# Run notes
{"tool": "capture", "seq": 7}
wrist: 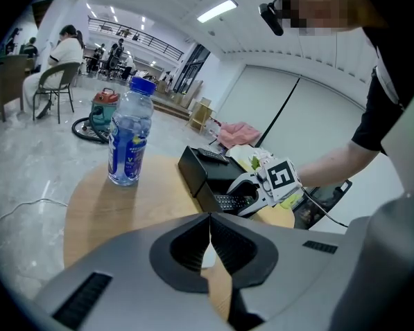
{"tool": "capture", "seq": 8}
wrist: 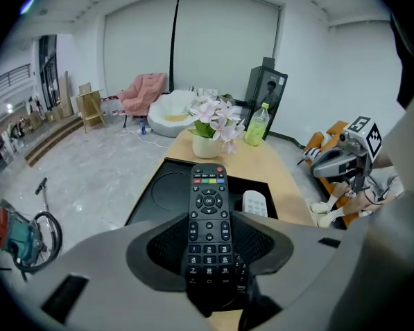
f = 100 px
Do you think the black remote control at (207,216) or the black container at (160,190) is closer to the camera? black remote control
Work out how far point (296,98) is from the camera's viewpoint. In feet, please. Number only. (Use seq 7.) 5
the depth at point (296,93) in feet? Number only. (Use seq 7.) 5
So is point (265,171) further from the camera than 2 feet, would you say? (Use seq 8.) no
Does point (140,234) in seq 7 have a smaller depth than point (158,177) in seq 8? yes
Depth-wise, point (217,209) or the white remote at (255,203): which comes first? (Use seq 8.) point (217,209)
